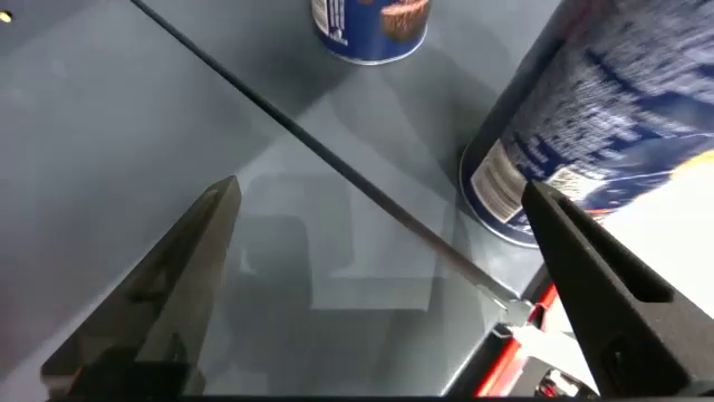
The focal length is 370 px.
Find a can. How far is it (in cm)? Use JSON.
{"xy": [370, 31], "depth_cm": 18.7}
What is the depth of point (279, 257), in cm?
16.3
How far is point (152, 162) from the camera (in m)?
0.180
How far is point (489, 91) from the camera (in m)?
0.199
